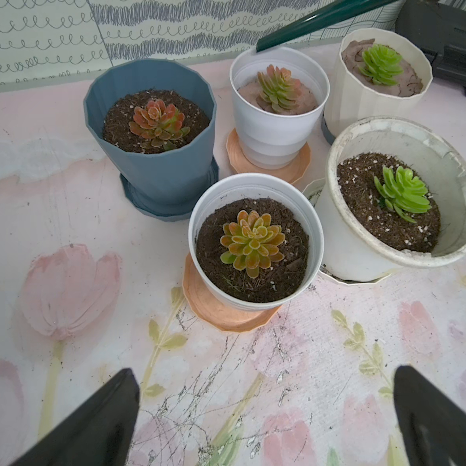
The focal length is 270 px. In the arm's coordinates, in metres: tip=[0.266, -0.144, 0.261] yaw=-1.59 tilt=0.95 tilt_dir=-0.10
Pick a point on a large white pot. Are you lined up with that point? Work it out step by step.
Large white pot: at (343, 242)
Where the gripper would land if lowered vertically: (243, 380)
Gap right in the image: about 0.097 m
Gap up in the image: about 0.121 m
Image right, in the arm's axes = (cos(yaw), sin(yaw)) = (cos(-1.59), sin(-1.59)) = (-0.019, -1.000)
Image up, in the arm's axes = (-sin(yaw), cos(yaw)) = (1.000, -0.019)
Move = gap right * image right + gap up * image up = 0.097 * (-0.019, -1.000) + 0.121 * (1.000, -0.019) = (0.119, -0.099) m
New position = tip + move = (0.266, -0.144) + (0.119, -0.099) = (0.385, -0.243) m
Distance to move = sqrt(0.119^2 + (-0.099)^2) = 0.155 m
Lined up (within 0.02 m)? 0.155 >= 0.02, so no
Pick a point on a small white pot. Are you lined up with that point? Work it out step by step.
Small white pot: at (252, 183)
Where the gripper would land if lowered vertically: (243, 380)
Gap right in the image: about -0.001 m
Gap up in the image: about 0.177 m
Image right, in the arm's axes = (cos(yaw), sin(yaw)) = (cos(-1.59), sin(-1.59)) = (-0.019, -1.000)
Image up, in the arm's axes = (-sin(yaw), cos(yaw)) = (1.000, -0.019)
Move = gap right * image right + gap up * image up = -0.001 * (-0.019, -1.000) + 0.177 * (1.000, -0.019) = (0.177, -0.002) m
New position = tip + move = (0.266, -0.144) + (0.177, -0.002) = (0.443, -0.146) m
Distance to move = sqrt(0.177^2 + (-0.002)^2) = 0.177 m
Lined up (within 0.02 m)? 0.177 >= 0.02, so no
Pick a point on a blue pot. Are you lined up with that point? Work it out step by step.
Blue pot: at (158, 172)
Where the gripper would land if lowered vertically: (243, 380)
Gap right in the image: about -0.103 m
Gap up in the image: about 0.186 m
Image right, in the arm's axes = (cos(yaw), sin(yaw)) = (cos(-1.59), sin(-1.59)) = (-0.019, -1.000)
Image up, in the arm's axes = (-sin(yaw), cos(yaw)) = (1.000, -0.019)
Move = gap right * image right + gap up * image up = -0.103 * (-0.019, -1.000) + 0.186 * (1.000, -0.019) = (0.188, 0.099) m
New position = tip + move = (0.266, -0.144) + (0.188, 0.099) = (0.454, -0.045) m
Distance to move = sqrt(0.188^2 + 0.099^2) = 0.212 m
Lined up (within 0.02 m)? 0.212 >= 0.02, so no
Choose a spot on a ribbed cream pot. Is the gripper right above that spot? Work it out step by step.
Ribbed cream pot: at (364, 107)
Where the gripper would land if lowered vertically: (243, 380)
Gap right in the image: about 0.150 m
Gap up in the image: about 0.313 m
Image right, in the arm's axes = (cos(yaw), sin(yaw)) = (cos(-1.59), sin(-1.59)) = (-0.019, -1.000)
Image up, in the arm's axes = (-sin(yaw), cos(yaw)) = (1.000, -0.019)
Move = gap right * image right + gap up * image up = 0.150 * (-0.019, -1.000) + 0.313 * (1.000, -0.019) = (0.310, -0.156) m
New position = tip + move = (0.266, -0.144) + (0.310, -0.156) = (0.576, -0.300) m
Distance to move = sqrt(0.310^2 + (-0.156)^2) = 0.347 m
Lined up (within 0.02 m)? 0.347 >= 0.02, so no
